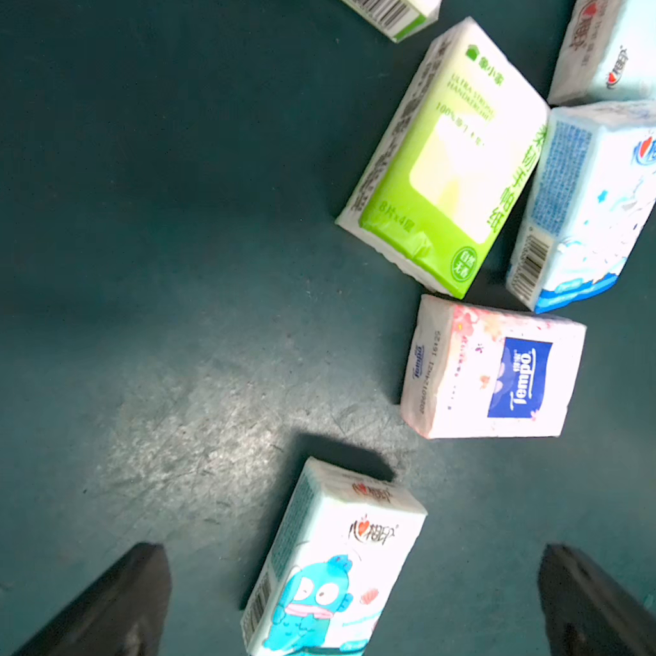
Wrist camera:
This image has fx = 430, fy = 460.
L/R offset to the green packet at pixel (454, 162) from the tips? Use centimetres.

right 3.2 cm

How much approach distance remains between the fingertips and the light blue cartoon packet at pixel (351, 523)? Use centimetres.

5.4 cm

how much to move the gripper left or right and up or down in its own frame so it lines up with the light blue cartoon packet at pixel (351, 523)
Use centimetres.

left 0.2 cm, down 4.8 cm

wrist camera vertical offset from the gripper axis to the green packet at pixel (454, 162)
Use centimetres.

up 7.0 cm

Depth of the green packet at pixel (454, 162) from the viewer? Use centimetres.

14.4 cm

